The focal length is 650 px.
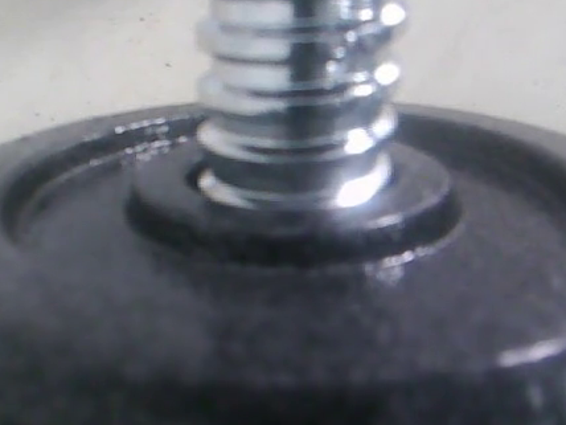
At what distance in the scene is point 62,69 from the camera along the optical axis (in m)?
0.22

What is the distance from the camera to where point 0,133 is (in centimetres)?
21.4

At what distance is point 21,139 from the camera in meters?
0.21

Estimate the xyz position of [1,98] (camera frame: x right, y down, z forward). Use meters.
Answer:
(-0.093, -0.038, 0.215)

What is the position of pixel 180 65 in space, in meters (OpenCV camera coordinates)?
(-0.035, -0.049, 0.218)

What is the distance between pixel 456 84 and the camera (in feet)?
0.74

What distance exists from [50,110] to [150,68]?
36mm

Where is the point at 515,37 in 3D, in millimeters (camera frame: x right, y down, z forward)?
(81, -61, 227)

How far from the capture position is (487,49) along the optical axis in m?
0.23

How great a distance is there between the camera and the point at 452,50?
0.23 meters

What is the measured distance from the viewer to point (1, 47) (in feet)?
0.71

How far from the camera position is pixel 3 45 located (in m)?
0.21

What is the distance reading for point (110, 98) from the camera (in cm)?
21.7
